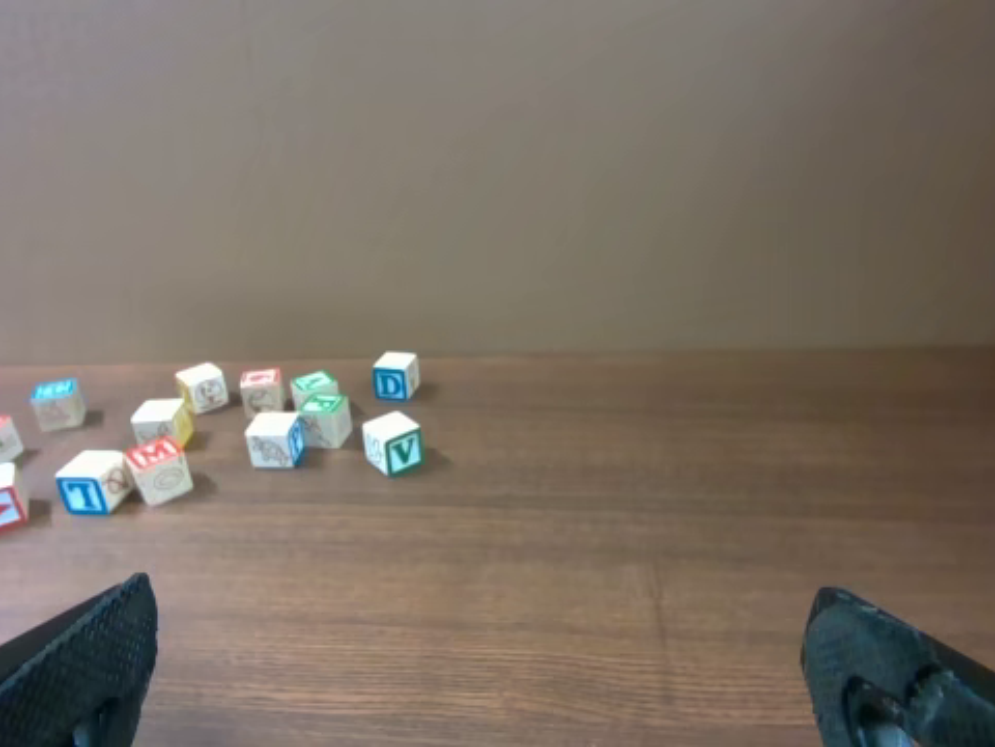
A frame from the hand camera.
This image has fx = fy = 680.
What's the depth to the green-faced cube at pixel <392, 434>? (Unit: cm)
Answer:
45.2 centimeters
Horizontal alignment with the green-faced cube at pixel <392, 434> requires moving which way, left or right?
Answer:
Left
